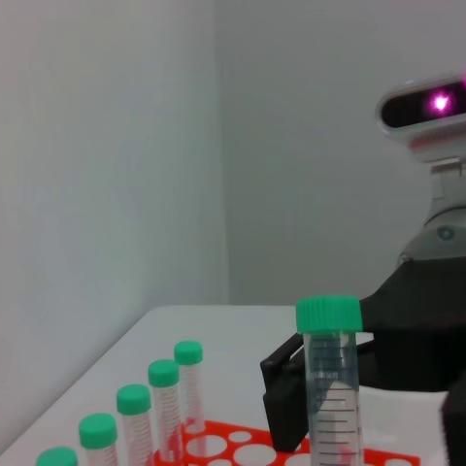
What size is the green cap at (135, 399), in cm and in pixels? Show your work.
Physical size: about 1.9 cm
Edge pixels: (116, 399), (149, 399)
Size in the image = 149 - 116 = 33 px
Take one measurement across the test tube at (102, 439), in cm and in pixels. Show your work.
Physical size: about 1.9 cm
Edge pixels: (80, 439), (116, 439)
Size in the image = 116 - 80 = 36 px
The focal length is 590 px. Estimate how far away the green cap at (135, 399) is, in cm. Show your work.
Depth = focal length * physical size / size in the image = 590 * 1.9 / 33 = 34.0 cm
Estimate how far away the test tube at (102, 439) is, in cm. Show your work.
Depth = focal length * physical size / size in the image = 590 * 1.9 / 36 = 31.1 cm
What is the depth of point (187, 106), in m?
0.903
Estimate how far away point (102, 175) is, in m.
0.666
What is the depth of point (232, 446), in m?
0.408
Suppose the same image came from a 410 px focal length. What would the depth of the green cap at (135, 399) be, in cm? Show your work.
Depth = focal length * physical size / size in the image = 410 * 1.9 / 33 = 23.6 cm
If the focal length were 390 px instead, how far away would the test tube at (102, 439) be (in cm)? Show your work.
Depth = focal length * physical size / size in the image = 390 * 1.9 / 36 = 20.6 cm
